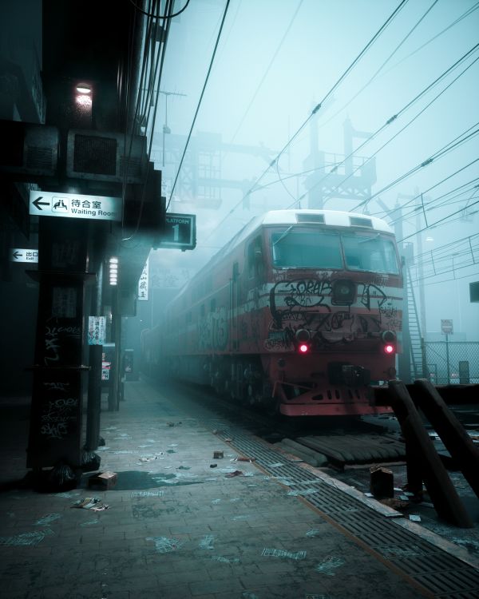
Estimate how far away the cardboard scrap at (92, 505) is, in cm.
457.4
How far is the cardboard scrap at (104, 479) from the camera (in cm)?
519.9
